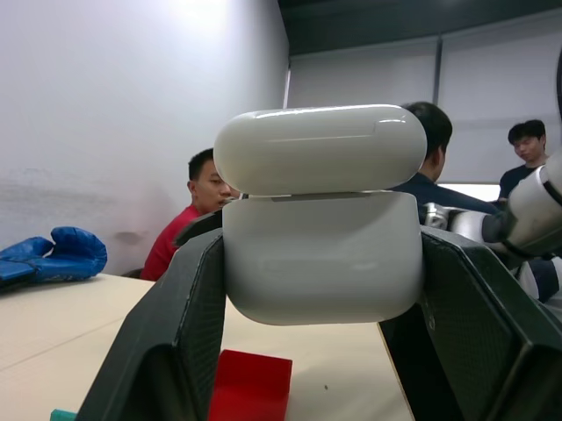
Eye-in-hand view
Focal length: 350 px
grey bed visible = No
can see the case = Yes
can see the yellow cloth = No
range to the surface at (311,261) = 3.4 inches
